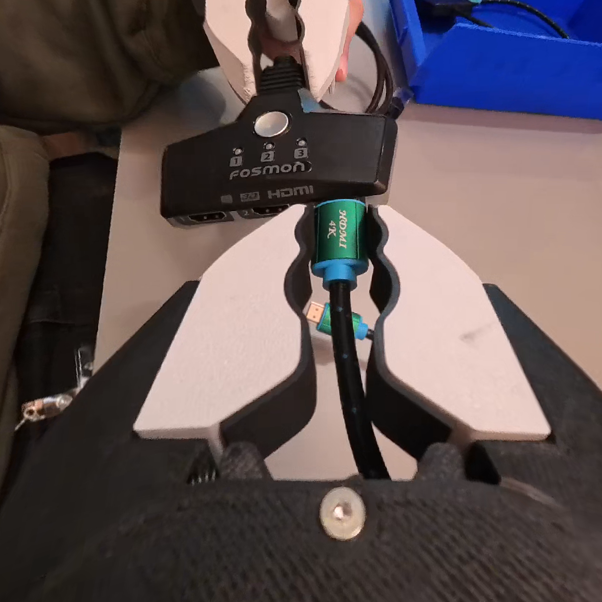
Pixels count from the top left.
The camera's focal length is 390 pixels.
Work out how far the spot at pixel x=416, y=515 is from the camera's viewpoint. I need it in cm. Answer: Around 5.4 cm
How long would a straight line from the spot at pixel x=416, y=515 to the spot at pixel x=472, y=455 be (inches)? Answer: Around 0.7 in
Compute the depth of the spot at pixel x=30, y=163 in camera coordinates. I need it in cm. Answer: Around 31.1 cm
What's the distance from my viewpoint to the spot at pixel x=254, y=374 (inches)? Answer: Around 3.0 in
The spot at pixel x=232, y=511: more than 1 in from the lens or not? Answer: Yes
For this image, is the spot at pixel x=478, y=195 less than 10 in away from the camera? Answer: No
